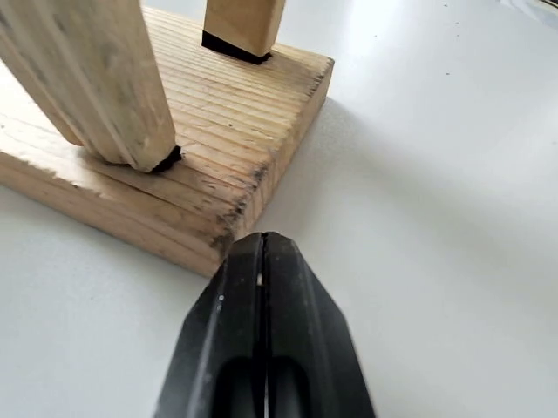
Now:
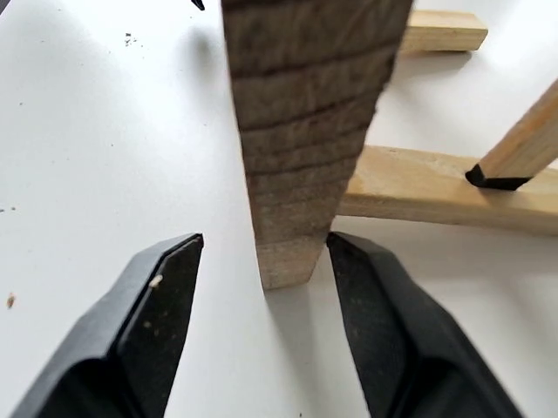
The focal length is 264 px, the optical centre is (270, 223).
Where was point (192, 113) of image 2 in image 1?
out of view
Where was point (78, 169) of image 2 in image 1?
out of view
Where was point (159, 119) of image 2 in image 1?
out of view
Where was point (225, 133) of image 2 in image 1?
out of view
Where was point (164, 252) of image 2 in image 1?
on the gripper
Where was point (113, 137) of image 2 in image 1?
out of view
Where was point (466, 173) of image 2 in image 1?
moved
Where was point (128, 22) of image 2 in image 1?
out of view
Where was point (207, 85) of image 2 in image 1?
out of view
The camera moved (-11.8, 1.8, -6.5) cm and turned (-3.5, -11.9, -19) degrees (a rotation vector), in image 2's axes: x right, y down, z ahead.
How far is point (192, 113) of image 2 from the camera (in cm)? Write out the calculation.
Match in image 1: out of view, so can't triangulate
Depth ≈ 18.5 cm
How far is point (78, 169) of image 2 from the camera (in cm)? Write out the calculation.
Match in image 1: out of view, so can't triangulate
Depth ≈ 15.6 cm
